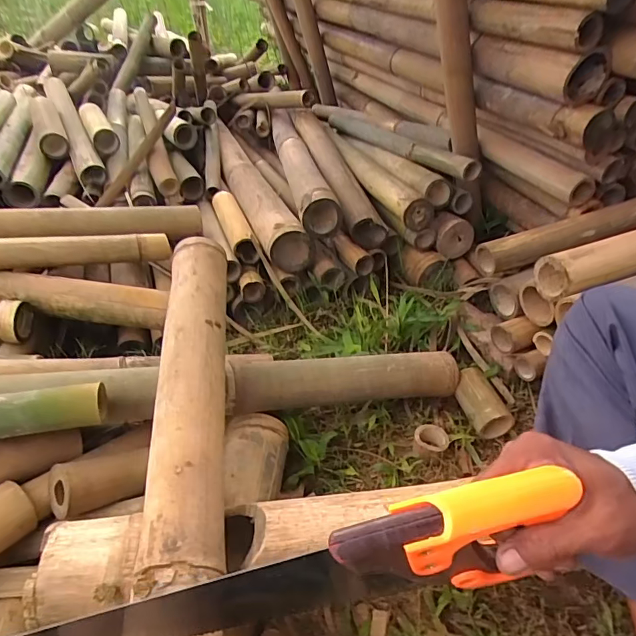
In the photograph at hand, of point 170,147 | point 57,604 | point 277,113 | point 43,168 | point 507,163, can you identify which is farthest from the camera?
point 277,113

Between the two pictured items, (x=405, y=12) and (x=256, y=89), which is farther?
(x=256, y=89)

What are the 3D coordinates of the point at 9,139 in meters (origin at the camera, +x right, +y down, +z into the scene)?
(-0.703, -0.405, 1.049)

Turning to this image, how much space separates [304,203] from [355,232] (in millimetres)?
129

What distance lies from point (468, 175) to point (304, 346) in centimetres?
45.6

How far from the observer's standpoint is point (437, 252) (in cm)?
94.5

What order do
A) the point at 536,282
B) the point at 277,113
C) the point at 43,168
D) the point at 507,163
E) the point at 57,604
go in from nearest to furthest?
1. the point at 57,604
2. the point at 536,282
3. the point at 507,163
4. the point at 43,168
5. the point at 277,113

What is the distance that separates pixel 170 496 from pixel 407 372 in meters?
0.394

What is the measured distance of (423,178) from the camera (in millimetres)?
949

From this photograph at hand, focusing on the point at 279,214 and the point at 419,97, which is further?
the point at 419,97

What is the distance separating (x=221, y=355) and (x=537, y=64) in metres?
0.639

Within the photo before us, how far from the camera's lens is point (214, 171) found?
1240 millimetres

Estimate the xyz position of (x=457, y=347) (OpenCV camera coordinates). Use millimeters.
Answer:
(246, 51, 811)

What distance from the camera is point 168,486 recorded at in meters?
0.412

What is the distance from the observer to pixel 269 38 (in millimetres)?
2151

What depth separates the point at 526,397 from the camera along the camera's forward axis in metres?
0.721

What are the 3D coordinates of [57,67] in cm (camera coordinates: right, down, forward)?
(-92.1, -88.6, 163.2)

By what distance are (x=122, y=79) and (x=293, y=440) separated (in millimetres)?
1520

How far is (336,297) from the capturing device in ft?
3.040

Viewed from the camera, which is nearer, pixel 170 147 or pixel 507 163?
pixel 507 163

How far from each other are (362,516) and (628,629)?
0.311 metres

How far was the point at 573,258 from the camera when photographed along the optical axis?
0.599 metres

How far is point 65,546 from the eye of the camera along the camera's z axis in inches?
16.05
